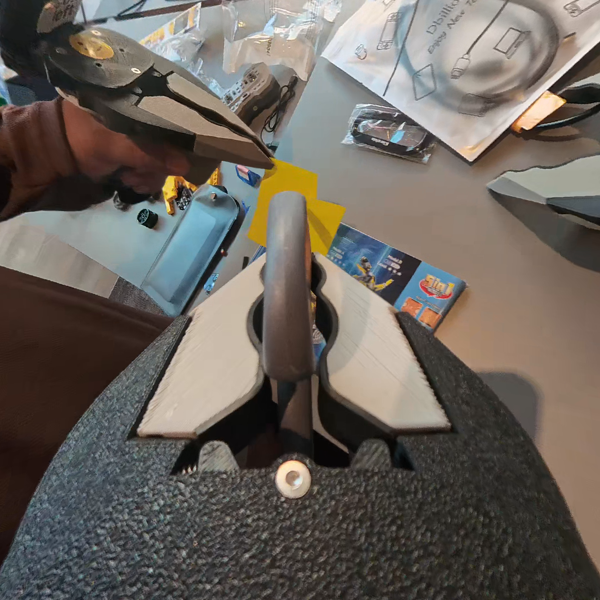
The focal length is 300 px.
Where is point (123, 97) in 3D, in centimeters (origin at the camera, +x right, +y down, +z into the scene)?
(-11.9, -13.7, 19.5)

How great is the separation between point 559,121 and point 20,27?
0.352m

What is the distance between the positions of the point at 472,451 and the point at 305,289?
0.049 meters

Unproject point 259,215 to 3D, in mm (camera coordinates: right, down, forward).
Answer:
(-35, -75, 259)

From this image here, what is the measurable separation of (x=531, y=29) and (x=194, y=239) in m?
0.437

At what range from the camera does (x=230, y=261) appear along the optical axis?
1.111 ft

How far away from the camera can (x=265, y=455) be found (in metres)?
0.258

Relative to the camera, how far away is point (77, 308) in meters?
0.248

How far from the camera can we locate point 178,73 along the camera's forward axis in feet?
0.756

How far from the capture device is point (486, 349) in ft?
0.716

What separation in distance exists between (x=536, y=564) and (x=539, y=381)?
199 mm

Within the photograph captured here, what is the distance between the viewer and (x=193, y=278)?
45.9cm

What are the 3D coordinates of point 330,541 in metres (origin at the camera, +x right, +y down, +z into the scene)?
(0.004, 0.035, 0.047)

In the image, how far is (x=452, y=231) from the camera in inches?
9.55

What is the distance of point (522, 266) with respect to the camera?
0.715 ft

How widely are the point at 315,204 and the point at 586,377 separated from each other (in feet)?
0.709

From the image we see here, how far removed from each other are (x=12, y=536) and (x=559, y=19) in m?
0.469

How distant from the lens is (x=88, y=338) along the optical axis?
9.19 inches
